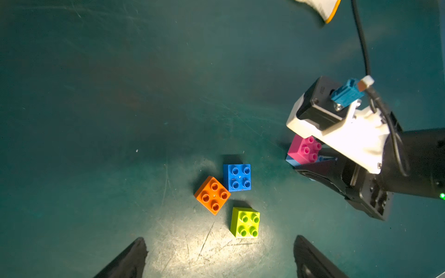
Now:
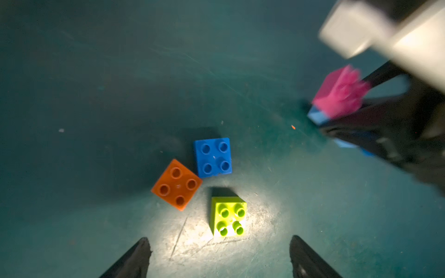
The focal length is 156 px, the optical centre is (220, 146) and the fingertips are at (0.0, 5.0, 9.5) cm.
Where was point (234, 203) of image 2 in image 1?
[251, 212]
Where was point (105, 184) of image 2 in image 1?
[160, 191]
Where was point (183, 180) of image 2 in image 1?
[219, 192]
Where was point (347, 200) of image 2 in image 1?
[331, 218]
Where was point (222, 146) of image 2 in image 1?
[246, 170]
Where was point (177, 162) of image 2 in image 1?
[215, 178]
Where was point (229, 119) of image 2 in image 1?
[248, 150]
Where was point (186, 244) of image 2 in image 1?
[212, 243]
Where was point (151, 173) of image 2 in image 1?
[192, 185]
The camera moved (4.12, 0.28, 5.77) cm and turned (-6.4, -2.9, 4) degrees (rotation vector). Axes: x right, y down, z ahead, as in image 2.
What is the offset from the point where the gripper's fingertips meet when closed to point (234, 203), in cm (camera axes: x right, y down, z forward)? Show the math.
In image 1: (251, 212)
Lens distortion: small
Corrected for the turn = (251, 212) rotated by (6.4, 2.9, -4) degrees = (262, 190)
Disparity in x = 262 - 234 = 28 px
Pixels from centre = 262 - 220 = 42 px
Depth = (focal length * move right - pixels from centre * move ahead) / disparity = (156 * 4.12 - 42 * 5.77) / 28 = (642.72 - 242.34) / 28 = 400.38 / 28 = 14.3 cm
Right of the camera ≈ 1.3 cm
Down from the camera ≈ 4.9 cm
From the fingertips = (right, down, depth) - fingertips = (1.3, 4.9, 14.3) - (0.0, 5.0, 9.5) = (1.3, -0.1, 4.8) cm
Would closing now pinch that exact spot? no
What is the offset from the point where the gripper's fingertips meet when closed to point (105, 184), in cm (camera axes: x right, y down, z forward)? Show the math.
In image 1: (160, 191)
Lens distortion: small
Corrected for the turn = (160, 191) rotated by (6.4, 2.9, -4) degrees = (173, 176)
Disparity in x = 173 - 105 = 68 px
Pixels from centre = 173 - 220 = -47 px
Depth = (focal length * move right - pixels from centre * move ahead) / disparity = (156 * 4.12 - (-47) * 5.77) / 68 = (642.72 - (-271.19)) / 68 = 913.91 / 68 = 13.4 cm
Right of the camera ≈ -9.9 cm
Down from the camera ≈ 3.0 cm
From the fingertips = (right, down, depth) - fingertips = (-9.9, 3.0, 13.4) - (0.0, 5.0, 9.5) = (-9.9, -2.0, 3.9) cm
Would closing now pinch that exact spot? no
